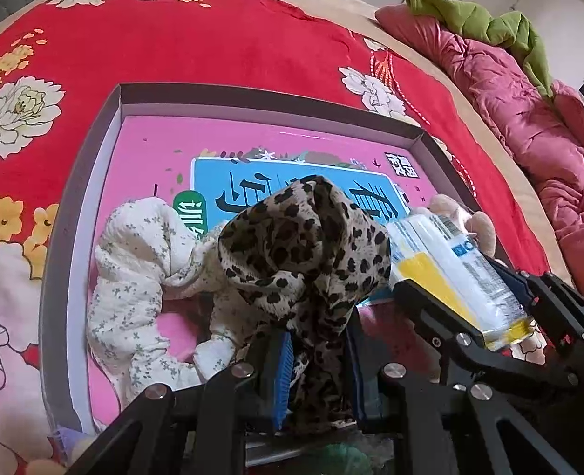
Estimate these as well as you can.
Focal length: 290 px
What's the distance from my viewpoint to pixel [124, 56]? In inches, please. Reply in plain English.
Pixel [124, 56] sits 8.2 inches from the camera.

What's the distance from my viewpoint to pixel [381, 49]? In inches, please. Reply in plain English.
Pixel [381, 49] sits 18.9 inches from the camera.

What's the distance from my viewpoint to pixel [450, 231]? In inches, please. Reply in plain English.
Pixel [450, 231] sits 6.5 inches from the camera.

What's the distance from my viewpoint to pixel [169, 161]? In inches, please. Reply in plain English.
Pixel [169, 161] sits 6.9 inches from the camera.

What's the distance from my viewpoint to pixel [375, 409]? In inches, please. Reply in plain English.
Pixel [375, 409] sits 2.5 inches from the camera.

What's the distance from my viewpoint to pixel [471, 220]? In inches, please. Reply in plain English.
Pixel [471, 220] sits 7.3 inches from the camera.

